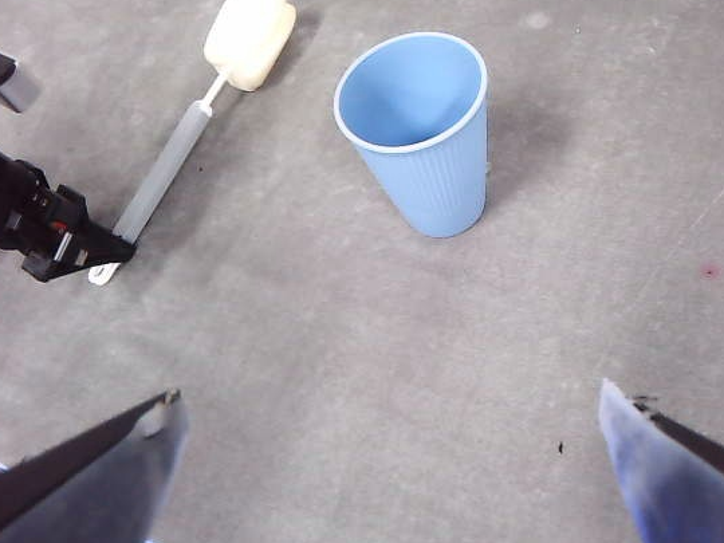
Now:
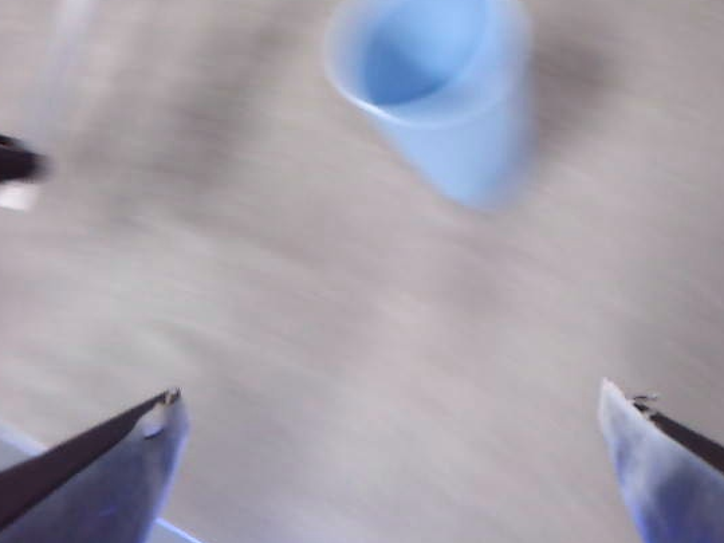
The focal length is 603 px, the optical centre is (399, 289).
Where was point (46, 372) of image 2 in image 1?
[12, 381]
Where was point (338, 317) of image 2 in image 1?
[311, 334]
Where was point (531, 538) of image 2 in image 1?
[485, 534]
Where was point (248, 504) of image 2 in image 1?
[214, 508]
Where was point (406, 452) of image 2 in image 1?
[371, 457]
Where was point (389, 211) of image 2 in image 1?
[363, 241]
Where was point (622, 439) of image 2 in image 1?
on the gripper
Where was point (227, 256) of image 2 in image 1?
[206, 277]
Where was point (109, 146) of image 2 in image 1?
[95, 174]
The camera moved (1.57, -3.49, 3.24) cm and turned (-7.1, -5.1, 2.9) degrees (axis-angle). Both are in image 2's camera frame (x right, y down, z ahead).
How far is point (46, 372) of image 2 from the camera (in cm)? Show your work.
Same point in image 1: (12, 381)
Lens distortion: small
Corrected for the turn = (12, 381) rotated by (7.1, 5.1, -2.9) degrees = (91, 320)
Disparity in y = 320 - 372 = -52 px
Pixels from centre = 320 - 289 = 31 px
Depth = (focal length · move down - pixels from centre · move ahead) / disparity = (603 · (-3.49) - 31 · 3.24) / (-52) = (-2104.47 - 100.44) / (-52) = -2204.91 / (-52) = 42.4 cm
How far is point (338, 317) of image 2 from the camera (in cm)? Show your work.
Same point in image 1: (311, 334)
Lens distortion: small
Corrected for the turn = (311, 334) rotated by (7.1, 5.1, -2.9) degrees = (366, 262)
Disparity in y = 262 - 317 = -55 px
Pixels from centre = 262 - 289 = -27 px
Depth = (focal length · move down - pixels from centre · move ahead) / disparity = (603 · (-3.49) - (-27) · 3.24) / (-55) = (-2104.47 - (-87.48)) / (-55) = -2016.99 / (-55) = 36.7 cm
